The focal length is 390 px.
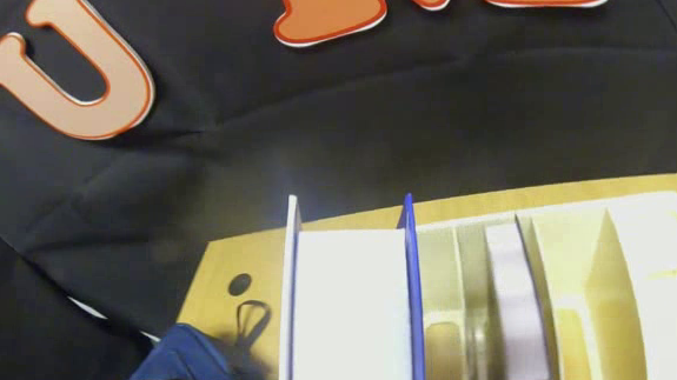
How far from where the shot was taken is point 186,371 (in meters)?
0.414

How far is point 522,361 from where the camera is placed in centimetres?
19.5

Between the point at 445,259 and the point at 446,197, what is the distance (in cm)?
24.4

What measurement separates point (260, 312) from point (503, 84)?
1.763 ft

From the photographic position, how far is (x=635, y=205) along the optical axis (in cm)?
30.6

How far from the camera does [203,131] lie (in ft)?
1.613

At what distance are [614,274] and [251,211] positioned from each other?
55.3 centimetres

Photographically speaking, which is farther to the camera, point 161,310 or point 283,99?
point 161,310

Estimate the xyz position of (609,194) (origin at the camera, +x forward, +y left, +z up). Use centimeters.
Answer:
(53.1, -46.0, 2.3)

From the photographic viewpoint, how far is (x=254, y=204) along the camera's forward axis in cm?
62.6

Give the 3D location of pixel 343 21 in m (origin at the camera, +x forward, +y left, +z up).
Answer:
(0.360, -0.005, 0.203)

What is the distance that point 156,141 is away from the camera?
499 millimetres

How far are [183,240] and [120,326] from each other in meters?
0.379

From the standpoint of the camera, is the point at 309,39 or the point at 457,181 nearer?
the point at 309,39

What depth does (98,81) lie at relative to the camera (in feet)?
1.308

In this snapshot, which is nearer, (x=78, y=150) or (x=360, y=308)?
(x=360, y=308)

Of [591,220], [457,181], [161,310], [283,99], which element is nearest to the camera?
[591,220]

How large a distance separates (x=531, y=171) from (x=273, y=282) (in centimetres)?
48.6

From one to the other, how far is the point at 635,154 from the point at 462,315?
1.332 ft

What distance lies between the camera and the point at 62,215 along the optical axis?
0.541 meters

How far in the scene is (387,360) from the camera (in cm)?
9.7

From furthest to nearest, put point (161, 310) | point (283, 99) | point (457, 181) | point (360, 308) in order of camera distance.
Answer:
point (161, 310)
point (457, 181)
point (283, 99)
point (360, 308)

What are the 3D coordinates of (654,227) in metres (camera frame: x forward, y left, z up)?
(0.288, -0.323, -0.017)
